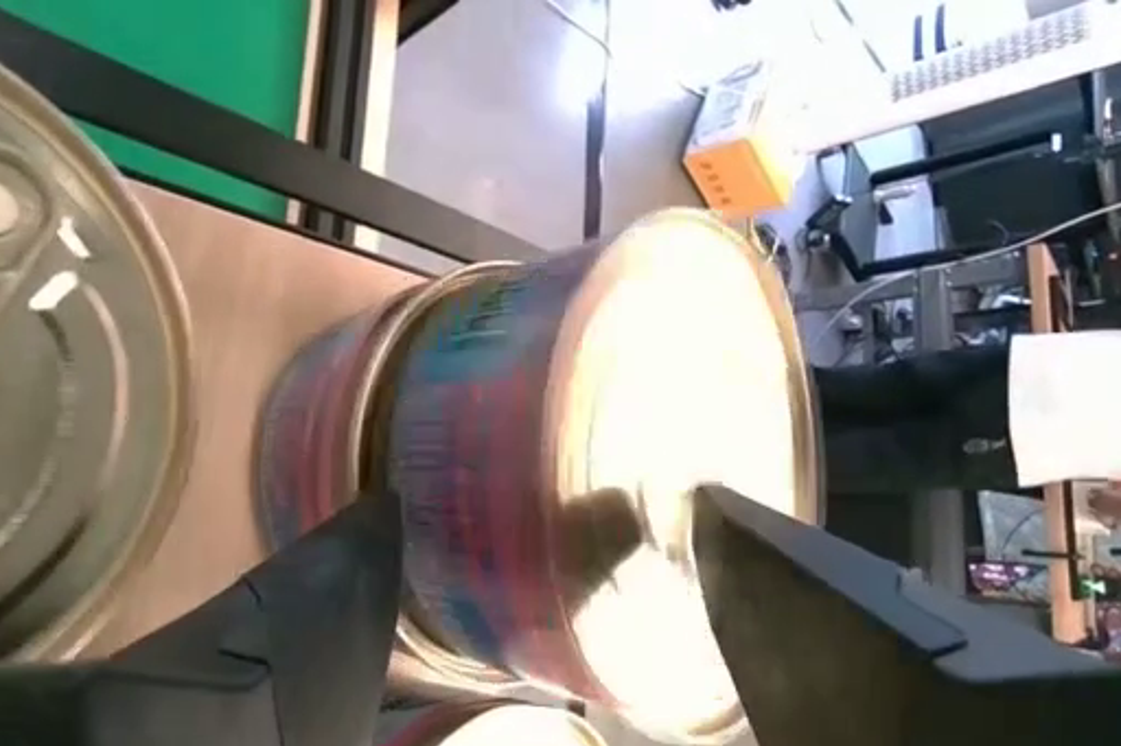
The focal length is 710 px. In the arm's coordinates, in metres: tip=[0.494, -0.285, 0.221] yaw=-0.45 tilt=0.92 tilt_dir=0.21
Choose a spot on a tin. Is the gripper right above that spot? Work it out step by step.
Tin: pixel (653, 460)
Spot straight below the gripper: (563, 517)
Error right in the picture ≈ 0.007 m
Error up in the picture ≈ 0.008 m
Picture right, in the arm's axes = (cos(yaw), sin(yaw)) = (cos(-0.45), sin(-0.45)) = (0.900, -0.435)
Picture up, in the arm's axes = (-sin(yaw), cos(yaw)) = (0.435, 0.900)
Move = error right × picture right + error up × picture up = 0.007 × (0.900, -0.435) + 0.008 × (0.435, 0.900) = (0.010, 0.004) m
Target = tip + move = (0.494, -0.285) + (0.010, 0.004) = (0.504, -0.281) m
Distance to move = √(0.010² + 0.004²) = 0.011 m
Lined up (within 0.02 m)? 0.011 < 0.02, so yes
